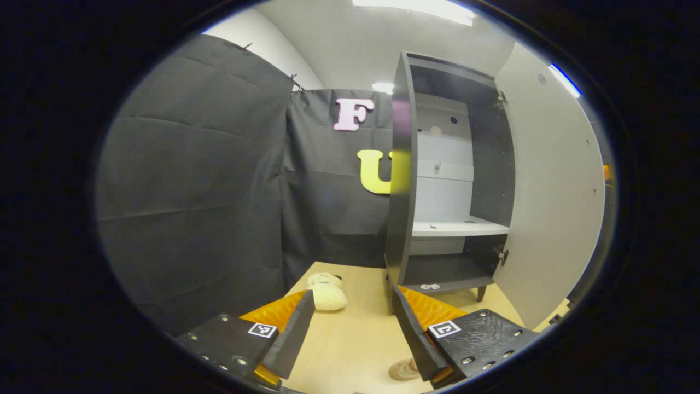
please estimate depth for point (338, 320)
Measure in cm. No need to be exact. Number only.
42

Let me know the depth of point (418, 273). Measure in cm. No need to be exact. Number only.
52

How far from the camera would you say point (396, 106) is? Measure in cm. No need to be exact. Number only.
56

depth of point (291, 215)
Measure in cm. No need to be exact. Number only.
103

I want to know how far point (396, 106) is from point (423, 96). Measure in cm. No need to be exact. Number only.
26

camera to point (365, 141) longer than camera to point (423, 96)? Reply YES or NO.
YES

What's the z-distance of point (291, 270) from the camera? Measure in cm. No need to be exact. Number only.
104

